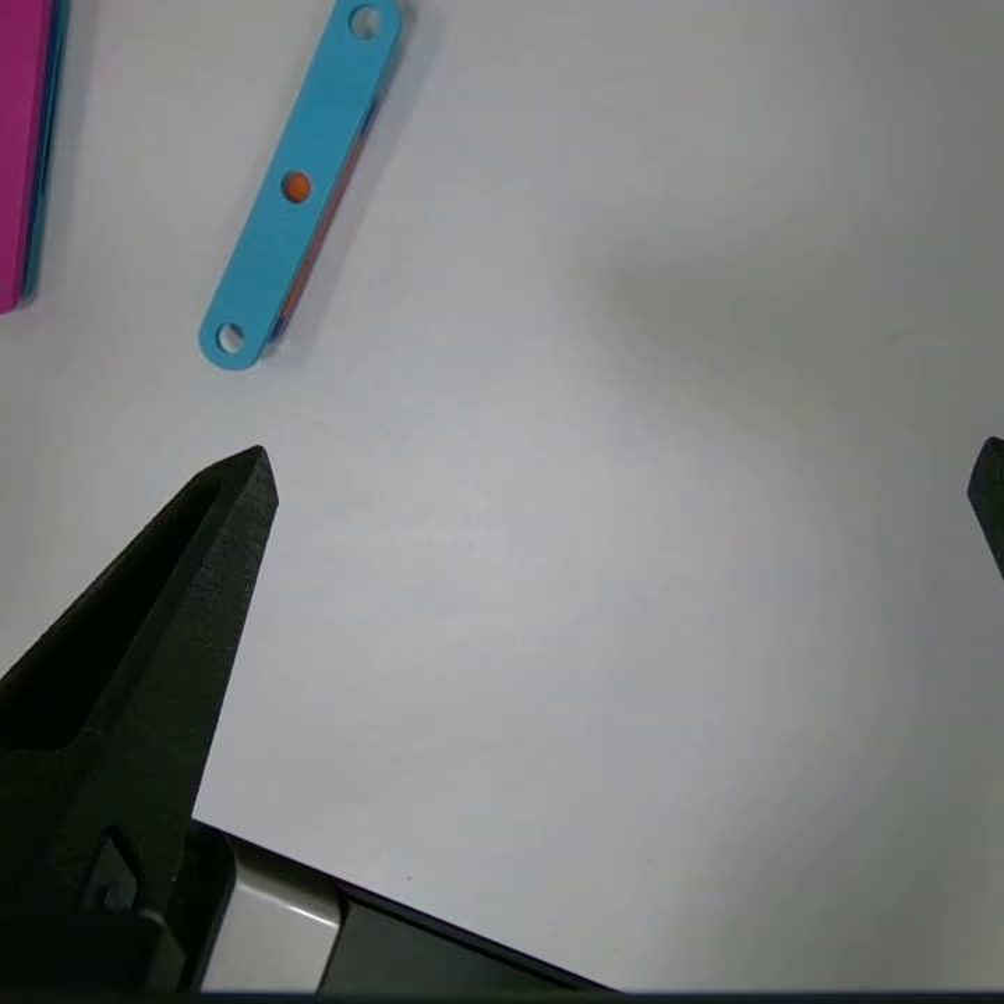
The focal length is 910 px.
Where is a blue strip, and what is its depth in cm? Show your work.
Location: (352, 64)
Edge pixels: (269, 168), (332, 194)
Size in pixels = √((332 - 269)² + (194 - 168)²) = 68 px
Real size ≈ 2.0 cm
Depth = focal length × real size / size in pixels = 910 × 2.0 / 68 = 26.8 cm
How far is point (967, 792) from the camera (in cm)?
29.6
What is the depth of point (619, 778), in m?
0.31
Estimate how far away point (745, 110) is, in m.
0.26
